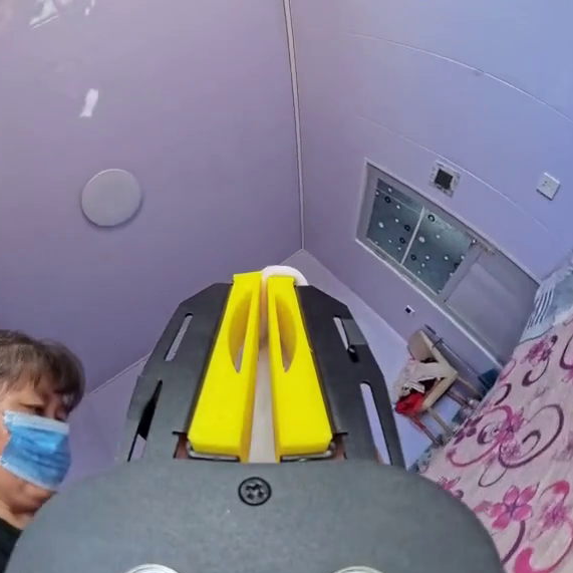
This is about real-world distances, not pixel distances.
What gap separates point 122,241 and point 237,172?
3.708ft

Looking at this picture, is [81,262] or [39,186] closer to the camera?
[39,186]

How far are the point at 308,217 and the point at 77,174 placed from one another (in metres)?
2.482

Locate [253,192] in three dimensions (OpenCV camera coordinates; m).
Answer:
(-0.307, -0.899, 2.604)

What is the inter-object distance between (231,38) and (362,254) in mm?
2311

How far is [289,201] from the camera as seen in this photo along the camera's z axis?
305.2cm

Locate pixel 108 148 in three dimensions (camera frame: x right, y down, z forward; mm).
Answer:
(-1120, -884, 1452)

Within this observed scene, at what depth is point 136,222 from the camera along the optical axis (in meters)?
1.952

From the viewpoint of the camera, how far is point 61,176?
1333mm

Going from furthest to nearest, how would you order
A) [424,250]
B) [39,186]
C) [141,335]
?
[141,335]
[424,250]
[39,186]

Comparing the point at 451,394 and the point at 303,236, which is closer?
the point at 451,394

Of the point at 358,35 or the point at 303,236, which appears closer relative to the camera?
the point at 358,35

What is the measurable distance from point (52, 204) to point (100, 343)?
1577 millimetres

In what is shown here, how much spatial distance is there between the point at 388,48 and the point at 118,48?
1608 millimetres

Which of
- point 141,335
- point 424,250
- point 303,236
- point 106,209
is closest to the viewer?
point 106,209

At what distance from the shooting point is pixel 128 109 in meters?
1.381

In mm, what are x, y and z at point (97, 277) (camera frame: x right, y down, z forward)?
(-1529, -63, 1987)

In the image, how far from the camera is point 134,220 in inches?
75.93

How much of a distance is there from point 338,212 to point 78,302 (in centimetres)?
259.6

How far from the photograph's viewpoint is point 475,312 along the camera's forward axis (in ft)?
6.715

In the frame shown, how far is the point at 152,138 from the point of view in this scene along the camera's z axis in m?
1.622

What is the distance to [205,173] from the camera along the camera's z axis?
6.904 ft

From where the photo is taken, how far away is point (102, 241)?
1.838 metres
